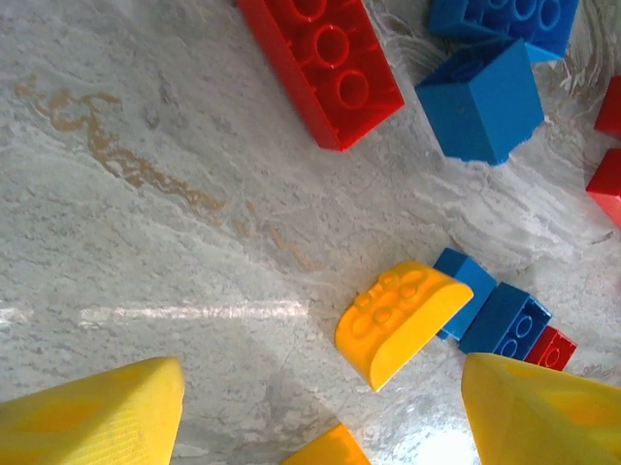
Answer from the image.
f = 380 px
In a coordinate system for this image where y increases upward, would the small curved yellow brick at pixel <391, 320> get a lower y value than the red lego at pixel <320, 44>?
Yes.
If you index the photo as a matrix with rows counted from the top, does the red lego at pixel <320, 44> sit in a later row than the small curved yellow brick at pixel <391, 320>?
No.
